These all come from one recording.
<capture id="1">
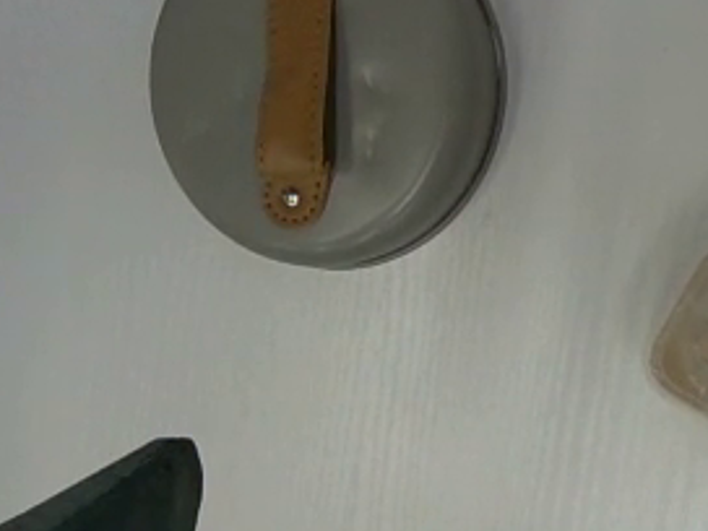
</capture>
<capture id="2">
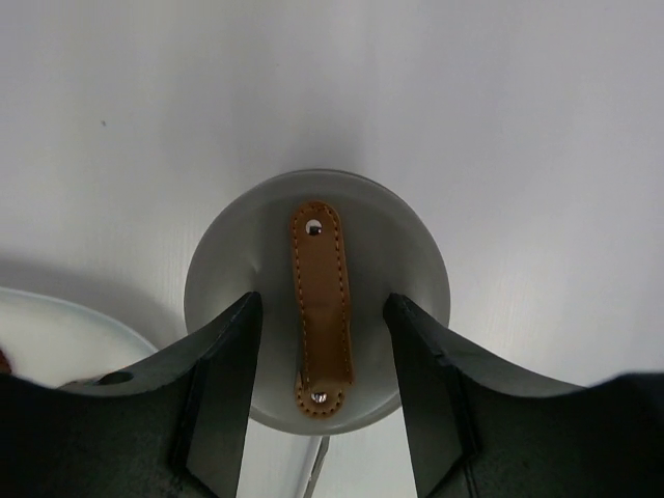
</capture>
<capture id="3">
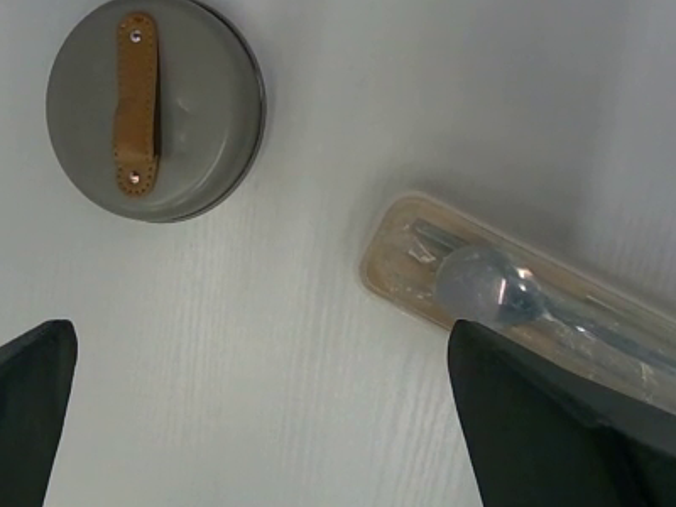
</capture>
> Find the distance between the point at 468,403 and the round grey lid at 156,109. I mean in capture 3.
Approximately 0.209 m
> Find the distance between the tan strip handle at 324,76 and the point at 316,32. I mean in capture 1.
Approximately 0.013 m
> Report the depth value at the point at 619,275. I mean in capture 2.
Approximately 0.336 m
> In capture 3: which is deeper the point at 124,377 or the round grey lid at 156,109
The point at 124,377
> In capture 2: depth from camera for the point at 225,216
Approximately 0.152 m
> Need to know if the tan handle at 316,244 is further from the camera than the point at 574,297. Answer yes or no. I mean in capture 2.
No
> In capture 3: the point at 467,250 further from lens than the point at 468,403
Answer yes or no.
Yes
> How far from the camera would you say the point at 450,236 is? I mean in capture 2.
Approximately 0.322 m
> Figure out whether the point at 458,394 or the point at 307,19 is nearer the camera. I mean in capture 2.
The point at 458,394
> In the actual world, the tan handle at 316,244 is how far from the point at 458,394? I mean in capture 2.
Approximately 0.081 m
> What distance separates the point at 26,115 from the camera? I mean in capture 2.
Approximately 0.288 m
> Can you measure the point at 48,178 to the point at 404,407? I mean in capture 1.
Approximately 0.147 m
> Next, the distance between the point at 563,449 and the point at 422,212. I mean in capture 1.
Approximately 0.083 m
